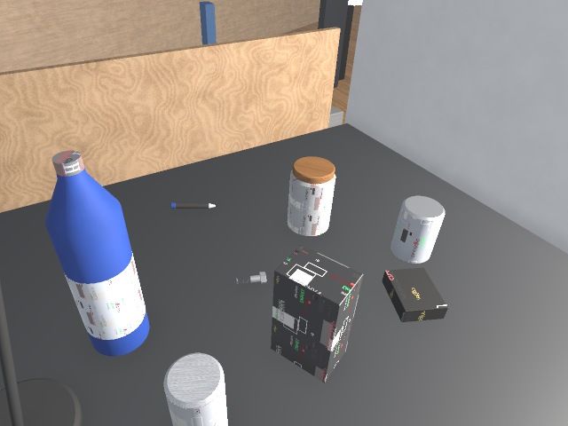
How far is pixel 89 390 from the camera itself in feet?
1.809

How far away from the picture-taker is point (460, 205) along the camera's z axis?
94.8 cm

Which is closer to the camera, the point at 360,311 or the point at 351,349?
the point at 351,349

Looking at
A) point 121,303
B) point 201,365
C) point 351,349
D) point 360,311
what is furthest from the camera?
point 360,311

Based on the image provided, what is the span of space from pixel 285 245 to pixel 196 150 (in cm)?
49.6

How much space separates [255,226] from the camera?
85.2 centimetres

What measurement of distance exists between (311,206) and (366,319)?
230 millimetres

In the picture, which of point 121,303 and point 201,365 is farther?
point 121,303

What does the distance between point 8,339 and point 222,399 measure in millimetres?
242

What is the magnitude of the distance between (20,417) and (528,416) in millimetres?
647

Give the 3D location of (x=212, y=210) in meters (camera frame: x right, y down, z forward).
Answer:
(-0.156, -0.005, 0.889)

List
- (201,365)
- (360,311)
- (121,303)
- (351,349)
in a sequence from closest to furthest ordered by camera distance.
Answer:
(201,365) → (121,303) → (351,349) → (360,311)

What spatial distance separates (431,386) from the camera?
58.9 cm

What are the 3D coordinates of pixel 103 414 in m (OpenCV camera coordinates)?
(-0.237, 0.264, 0.527)

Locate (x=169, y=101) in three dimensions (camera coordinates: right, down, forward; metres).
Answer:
(-0.295, -0.286, 1.039)

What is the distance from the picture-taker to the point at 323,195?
2.537 ft

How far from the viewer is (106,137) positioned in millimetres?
999

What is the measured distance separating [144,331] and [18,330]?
0.667 feet

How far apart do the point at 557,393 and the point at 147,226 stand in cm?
74.0

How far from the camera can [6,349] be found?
43.0cm

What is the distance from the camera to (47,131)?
3.008ft

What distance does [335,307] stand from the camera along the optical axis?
0.487 metres
